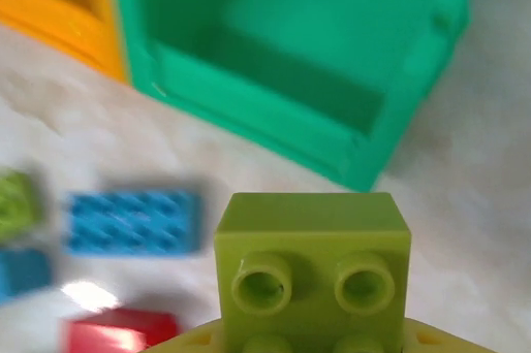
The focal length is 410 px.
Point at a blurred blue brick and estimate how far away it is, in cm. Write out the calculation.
Location: (133, 222)
Endpoints: (69, 223), (200, 223)
Size in the image = 200 - 69 = 131 px
Actual size ≈ 6.3 cm
Depth = focal length · actual size / size in the image = 410 · 6.3 / 131 = 19.7 cm
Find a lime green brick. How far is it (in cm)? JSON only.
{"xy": [312, 288], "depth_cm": 6.8}
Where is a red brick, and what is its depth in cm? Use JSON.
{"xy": [116, 340], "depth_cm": 17.8}
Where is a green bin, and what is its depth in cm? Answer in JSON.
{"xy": [281, 30], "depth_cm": 20.7}
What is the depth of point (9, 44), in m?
0.233
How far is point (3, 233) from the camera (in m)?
0.213
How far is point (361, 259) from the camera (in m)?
0.065
